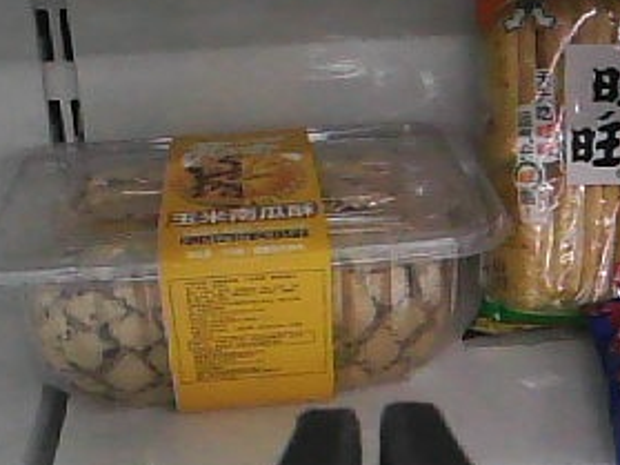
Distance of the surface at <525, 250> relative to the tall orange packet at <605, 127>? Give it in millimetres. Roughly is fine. 73mm
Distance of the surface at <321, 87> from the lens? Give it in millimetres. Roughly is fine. 600mm
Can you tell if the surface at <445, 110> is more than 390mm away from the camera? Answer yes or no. yes
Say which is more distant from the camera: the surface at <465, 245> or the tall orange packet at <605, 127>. the tall orange packet at <605, 127>
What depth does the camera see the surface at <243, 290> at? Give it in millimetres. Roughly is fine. 470mm
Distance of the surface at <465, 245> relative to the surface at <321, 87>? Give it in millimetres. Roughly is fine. 165mm
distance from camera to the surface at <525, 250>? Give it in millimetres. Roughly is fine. 551mm
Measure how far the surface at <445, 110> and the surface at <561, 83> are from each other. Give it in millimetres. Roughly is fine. 80mm
